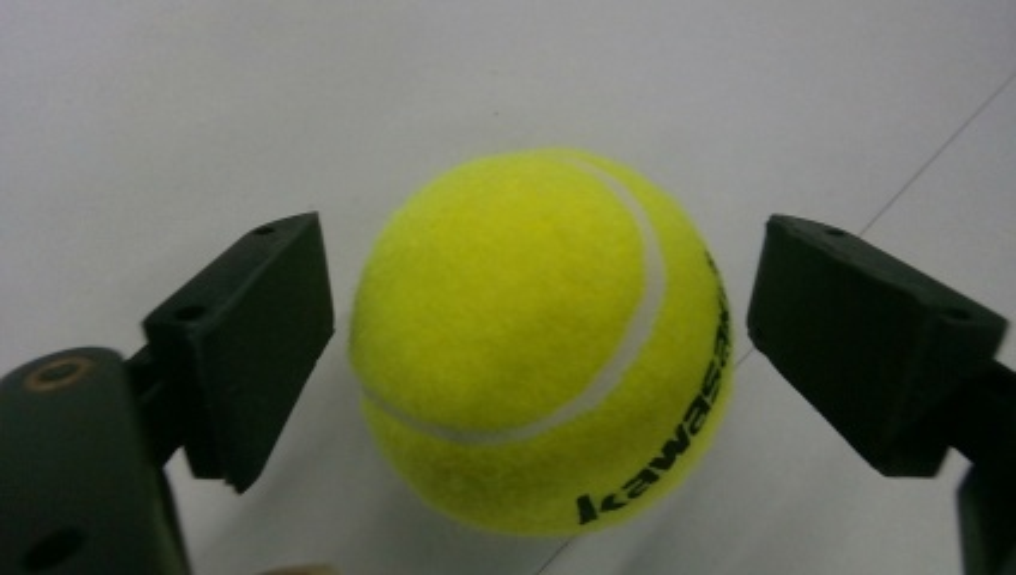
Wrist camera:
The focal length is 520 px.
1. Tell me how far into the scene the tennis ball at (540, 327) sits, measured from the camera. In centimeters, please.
6.3 cm
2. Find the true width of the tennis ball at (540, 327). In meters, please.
0.054 m
